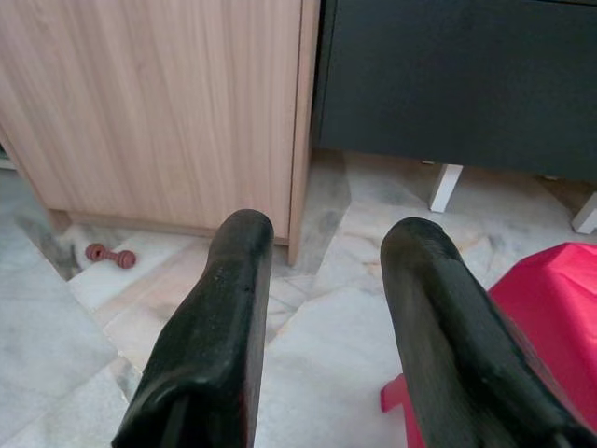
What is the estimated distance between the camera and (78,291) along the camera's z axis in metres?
0.767

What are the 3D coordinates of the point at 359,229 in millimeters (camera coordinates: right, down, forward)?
(150, 15, 959)

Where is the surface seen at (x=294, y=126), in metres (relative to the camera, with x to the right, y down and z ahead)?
(-0.009, -0.156, 0.612)

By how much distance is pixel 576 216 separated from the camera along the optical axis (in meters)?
1.060

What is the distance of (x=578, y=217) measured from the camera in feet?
3.262

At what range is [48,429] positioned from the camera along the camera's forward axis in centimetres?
59.3

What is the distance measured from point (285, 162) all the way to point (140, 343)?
0.425 m

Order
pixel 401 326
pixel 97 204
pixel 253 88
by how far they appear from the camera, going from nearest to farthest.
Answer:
pixel 401 326
pixel 253 88
pixel 97 204

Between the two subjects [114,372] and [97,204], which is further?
[97,204]

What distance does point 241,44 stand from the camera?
1.737 feet

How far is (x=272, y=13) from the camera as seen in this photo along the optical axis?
0.498 m

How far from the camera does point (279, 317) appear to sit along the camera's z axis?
0.759 m

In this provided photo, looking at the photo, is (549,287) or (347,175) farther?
(347,175)

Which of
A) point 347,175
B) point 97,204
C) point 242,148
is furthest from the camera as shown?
point 347,175

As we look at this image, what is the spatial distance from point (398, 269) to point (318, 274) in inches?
30.01

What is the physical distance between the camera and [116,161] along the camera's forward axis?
70.3cm

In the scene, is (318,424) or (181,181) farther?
(181,181)

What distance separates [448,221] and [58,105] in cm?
90.8

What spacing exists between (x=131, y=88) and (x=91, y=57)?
67 mm

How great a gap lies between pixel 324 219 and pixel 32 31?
67.4 cm

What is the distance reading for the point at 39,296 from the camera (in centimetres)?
75.6

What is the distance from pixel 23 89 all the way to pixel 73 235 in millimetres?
359

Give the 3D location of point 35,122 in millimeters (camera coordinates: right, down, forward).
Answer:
(-462, -176, 662)
